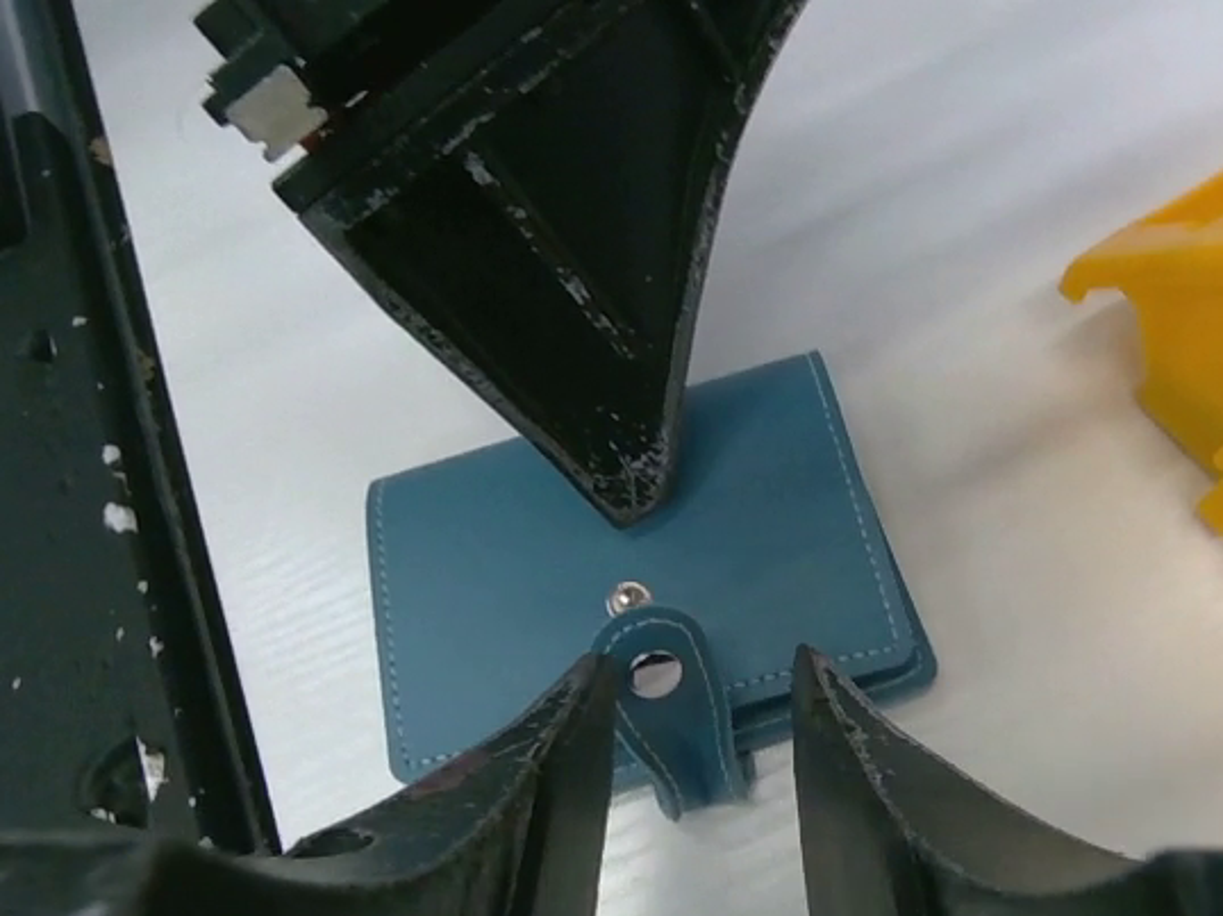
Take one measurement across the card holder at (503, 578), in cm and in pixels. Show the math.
Actual span ≈ 10.8 cm
Edge pixels: (383, 689), (887, 541)
Span in the image = √((887 - 383)² + (689 - 541)²) = 525 px
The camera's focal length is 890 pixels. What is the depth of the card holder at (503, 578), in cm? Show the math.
Distance = focal length × actual span / span in the image = 890 × 10.8 / 525 = 18.3 cm
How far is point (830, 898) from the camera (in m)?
0.107
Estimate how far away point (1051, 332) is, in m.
0.209
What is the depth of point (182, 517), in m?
0.217
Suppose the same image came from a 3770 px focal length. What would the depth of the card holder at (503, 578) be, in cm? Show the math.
Distance = focal length × actual span / span in the image = 3770 × 10.8 / 525 = 77.6 cm
